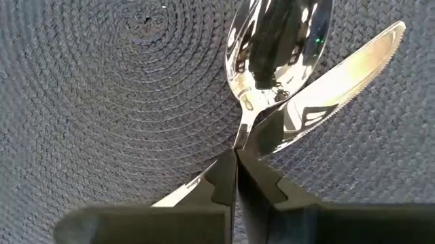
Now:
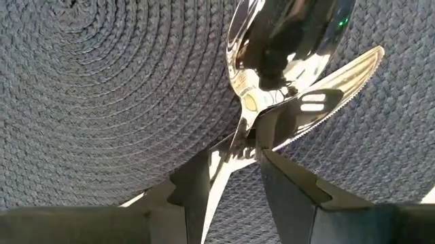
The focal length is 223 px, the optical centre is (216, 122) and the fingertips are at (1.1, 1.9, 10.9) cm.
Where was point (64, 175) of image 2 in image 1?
[112, 172]
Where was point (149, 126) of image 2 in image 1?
[199, 132]
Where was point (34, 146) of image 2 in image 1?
[89, 142]
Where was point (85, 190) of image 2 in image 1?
[129, 188]
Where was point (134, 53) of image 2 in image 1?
[194, 67]
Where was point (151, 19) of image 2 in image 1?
[215, 39]
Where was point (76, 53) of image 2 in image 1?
[142, 62]
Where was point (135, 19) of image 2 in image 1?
[200, 37]
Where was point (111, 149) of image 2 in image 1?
[160, 151]
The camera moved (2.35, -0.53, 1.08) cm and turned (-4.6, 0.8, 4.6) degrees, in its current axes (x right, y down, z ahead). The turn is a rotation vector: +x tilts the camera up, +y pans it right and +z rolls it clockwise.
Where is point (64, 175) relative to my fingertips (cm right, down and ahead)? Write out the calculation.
Match in image 1: (112, 172)
Lens distortion: small
With the camera's turn undone = (112, 172) rotated by (4.6, -0.8, -4.6) degrees = (113, 162)
Shift in x = 113 - 64 = 49 px
Pixels from centre = 113 - 216 = -103 px
Depth = (focal length * move right - pixels from centre * move ahead) / shift = (223 * 2.35 - (-103) * 1.08) / 49 = (524.05 - (-111.24)) / 49 = 635.29 / 49 = 13.0 cm
Right of the camera = (x - centre x) * depth / focal length = (64 - 216) * 13.0 / 223 = -8.9 cm
Down from the camera = (y - centre y) * depth / focal length = (175 - 122) * 13.0 / 223 = 3.1 cm
Offset = (right, down, depth) - fingertips = (-8.9, 3.1, 13.0) - (1.1, 1.9, 10.9) = (-10.0, 1.2, 2.1) cm
Is that point where the fingertips would close? no
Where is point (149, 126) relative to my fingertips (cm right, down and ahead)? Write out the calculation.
Match in image 1: (199, 132)
Lens distortion: small
With the camera's turn undone = (199, 132) rotated by (4.6, -0.8, -4.6) degrees = (196, 116)
Shift in x = 196 - 149 = 47 px
Pixels from centre = 196 - 216 = -20 px
Depth = (focal length * move right - pixels from centre * move ahead) / shift = (223 * 2.35 - (-20) * 1.08) / 47 = (524.05 - (-21.6)) / 47 = 545.65 / 47 = 11.6 cm
Right of the camera = (x - centre x) * depth / focal length = (149 - 216) * 11.6 / 223 = -3.5 cm
Down from the camera = (y - centre y) * depth / focal length = (126 - 122) * 11.6 / 223 = 0.2 cm
Offset = (right, down, depth) - fingertips = (-3.5, 0.2, 11.6) - (1.1, 1.9, 10.9) = (-4.6, -1.7, 0.7) cm
Is that point where the fingertips would close? maybe
